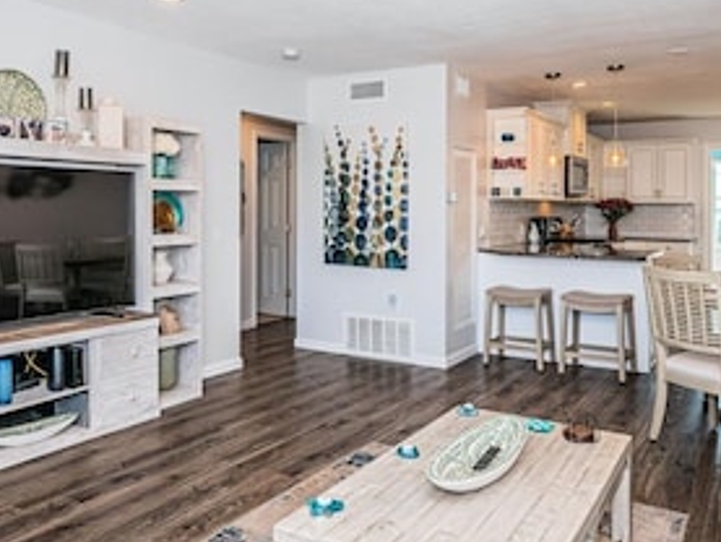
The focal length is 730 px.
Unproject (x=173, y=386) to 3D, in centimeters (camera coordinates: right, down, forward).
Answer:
(-127, 78, 482)

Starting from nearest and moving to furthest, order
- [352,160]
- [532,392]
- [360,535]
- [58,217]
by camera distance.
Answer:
[360,535]
[58,217]
[532,392]
[352,160]

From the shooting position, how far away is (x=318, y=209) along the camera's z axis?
6639mm

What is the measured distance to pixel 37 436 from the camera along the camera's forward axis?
3.66 metres

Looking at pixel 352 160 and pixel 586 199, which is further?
pixel 586 199

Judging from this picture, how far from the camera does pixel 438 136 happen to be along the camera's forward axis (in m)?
6.10

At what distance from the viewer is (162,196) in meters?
4.85

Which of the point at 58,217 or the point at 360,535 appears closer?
the point at 360,535

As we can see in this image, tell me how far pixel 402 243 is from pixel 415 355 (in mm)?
958

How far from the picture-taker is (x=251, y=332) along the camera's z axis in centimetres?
757

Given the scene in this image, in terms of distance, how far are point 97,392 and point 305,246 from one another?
3046 mm

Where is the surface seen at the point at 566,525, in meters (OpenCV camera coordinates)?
(0.52, 0.65, 1.86)

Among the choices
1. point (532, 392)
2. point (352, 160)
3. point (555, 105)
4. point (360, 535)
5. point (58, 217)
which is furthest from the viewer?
point (555, 105)

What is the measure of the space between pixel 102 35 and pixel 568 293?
13.1ft

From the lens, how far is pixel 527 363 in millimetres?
6250

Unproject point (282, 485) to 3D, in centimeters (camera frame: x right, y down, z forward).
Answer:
(-37, 100, 333)

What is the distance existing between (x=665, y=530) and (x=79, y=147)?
3442 millimetres

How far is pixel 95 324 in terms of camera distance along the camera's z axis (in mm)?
4062

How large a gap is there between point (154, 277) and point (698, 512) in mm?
3335

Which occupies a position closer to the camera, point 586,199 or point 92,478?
point 92,478

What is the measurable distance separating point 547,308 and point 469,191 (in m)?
1.23

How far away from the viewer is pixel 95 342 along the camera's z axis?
13.1 ft

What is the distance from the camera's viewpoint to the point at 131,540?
9.01 ft
